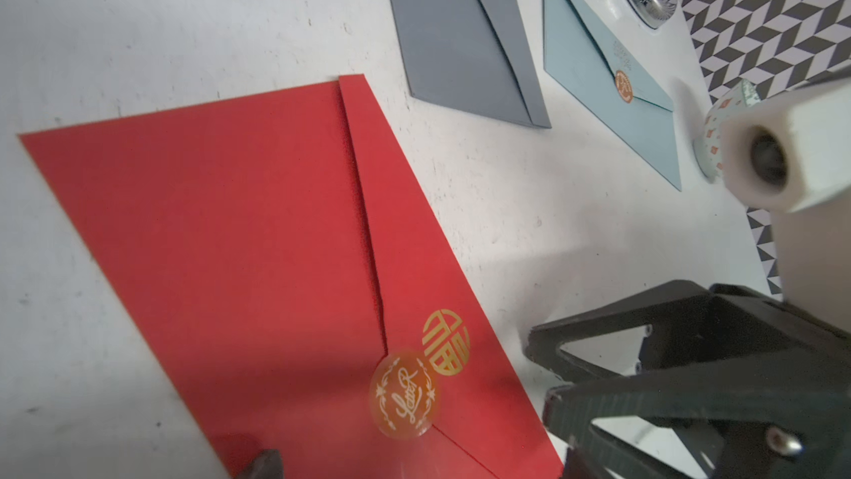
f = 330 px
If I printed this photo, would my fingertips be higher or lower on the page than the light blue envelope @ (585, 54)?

lower

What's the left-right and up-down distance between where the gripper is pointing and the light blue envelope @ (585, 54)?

153 millimeters to the right, then 110 millimeters up

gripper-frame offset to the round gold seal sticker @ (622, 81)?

202 millimeters to the right, then 91 millimeters up, then 292 millimeters forward

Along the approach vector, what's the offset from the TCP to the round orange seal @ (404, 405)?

31 millimeters

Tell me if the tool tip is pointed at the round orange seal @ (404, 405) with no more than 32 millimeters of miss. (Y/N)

Y

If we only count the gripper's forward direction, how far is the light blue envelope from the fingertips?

270 millimeters

